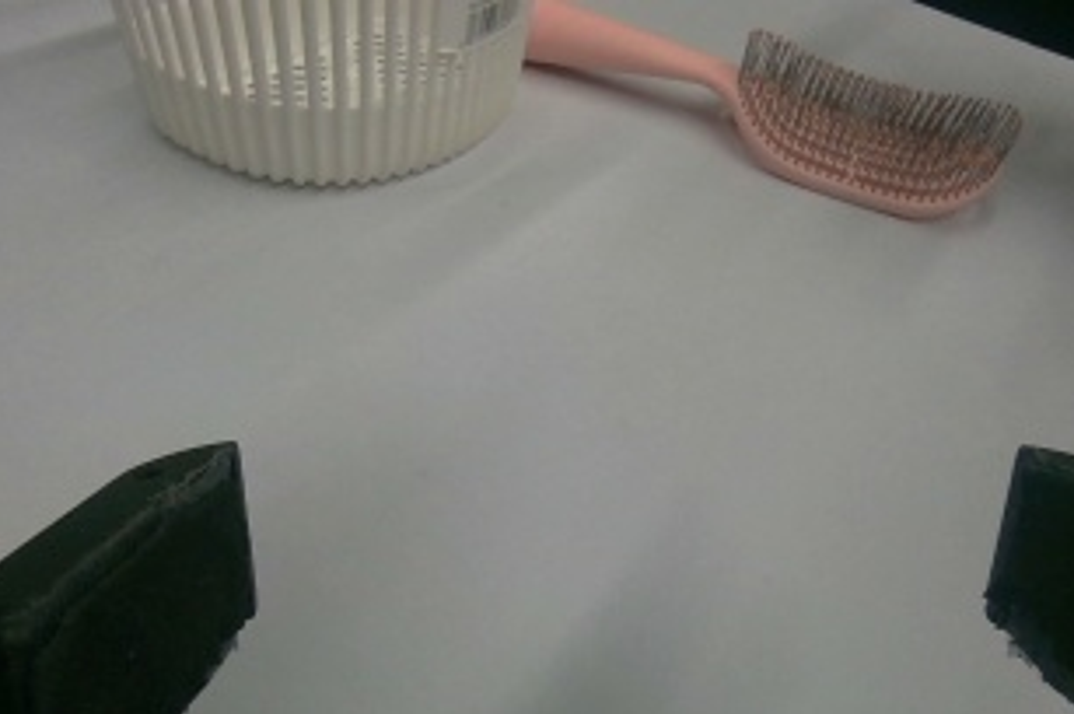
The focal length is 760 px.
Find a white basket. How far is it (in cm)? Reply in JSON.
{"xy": [320, 92], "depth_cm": 23.1}
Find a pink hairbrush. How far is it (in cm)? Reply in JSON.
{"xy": [893, 148], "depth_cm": 33.0}
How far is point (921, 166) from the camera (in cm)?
32.7
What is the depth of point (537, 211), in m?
0.275
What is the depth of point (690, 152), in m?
0.320
